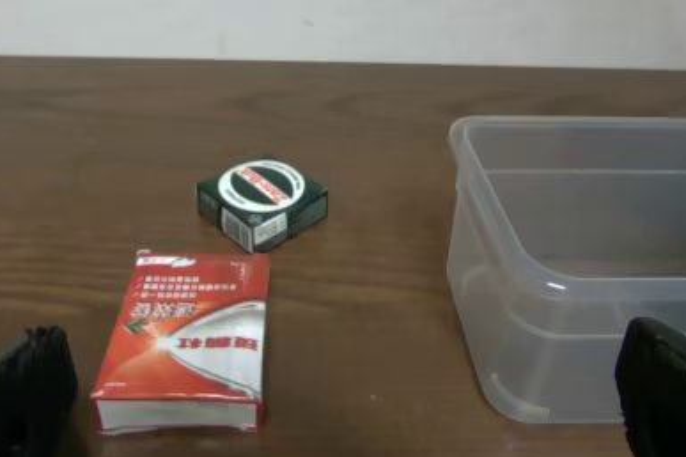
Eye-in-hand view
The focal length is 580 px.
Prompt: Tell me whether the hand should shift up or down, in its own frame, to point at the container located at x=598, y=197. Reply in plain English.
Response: It's down.

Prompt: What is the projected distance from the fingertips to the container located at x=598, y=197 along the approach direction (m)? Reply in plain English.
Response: Around 0.220 metres to go.

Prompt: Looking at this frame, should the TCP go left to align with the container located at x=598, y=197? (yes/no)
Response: No.

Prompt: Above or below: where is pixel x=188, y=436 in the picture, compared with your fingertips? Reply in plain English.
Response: Pixel x=188, y=436 appears below the fingertips in the picture.

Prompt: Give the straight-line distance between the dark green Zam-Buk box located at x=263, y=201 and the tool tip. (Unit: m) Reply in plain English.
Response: It measures 0.271 metres.

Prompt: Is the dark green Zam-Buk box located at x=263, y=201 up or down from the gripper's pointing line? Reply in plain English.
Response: Move down.

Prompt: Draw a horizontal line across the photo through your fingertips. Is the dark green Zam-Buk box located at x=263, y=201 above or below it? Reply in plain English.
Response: In the photo, the dark green Zam-Buk box located at x=263, y=201 is above the fingertips.

